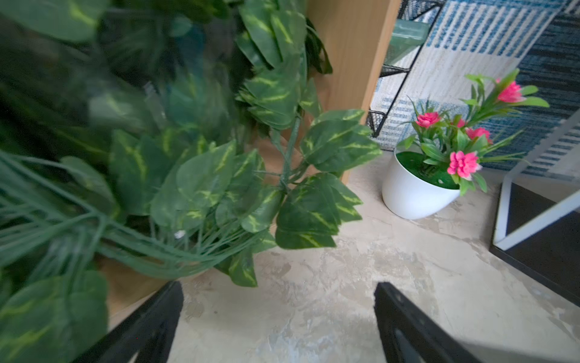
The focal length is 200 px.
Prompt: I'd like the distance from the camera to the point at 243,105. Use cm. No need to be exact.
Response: 13 cm.

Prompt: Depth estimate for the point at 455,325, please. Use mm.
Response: 226 mm.

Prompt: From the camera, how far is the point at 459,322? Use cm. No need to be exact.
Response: 23 cm.

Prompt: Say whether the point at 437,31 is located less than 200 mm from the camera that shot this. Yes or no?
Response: No.

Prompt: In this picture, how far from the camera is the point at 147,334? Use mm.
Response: 66 mm.

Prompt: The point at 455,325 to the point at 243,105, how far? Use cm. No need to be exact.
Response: 31 cm.

